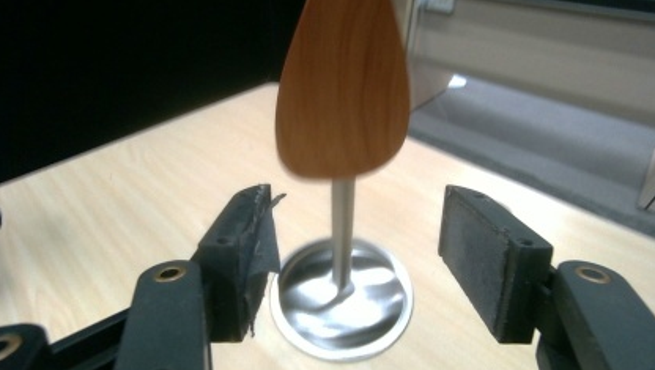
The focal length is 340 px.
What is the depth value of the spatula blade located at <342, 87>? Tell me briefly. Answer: 158 millimeters, roughly.
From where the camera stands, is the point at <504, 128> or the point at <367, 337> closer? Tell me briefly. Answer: The point at <367, 337> sits closer.
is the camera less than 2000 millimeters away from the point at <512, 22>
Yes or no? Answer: Yes
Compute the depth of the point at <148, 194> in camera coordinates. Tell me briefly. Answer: 473 millimeters from the camera.
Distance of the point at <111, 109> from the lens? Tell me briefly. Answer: Close to 964 millimeters.
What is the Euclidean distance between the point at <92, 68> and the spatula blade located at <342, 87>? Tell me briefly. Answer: That's roughly 992 millimeters.
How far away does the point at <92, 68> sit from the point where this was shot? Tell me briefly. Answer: About 884 millimeters from the camera.
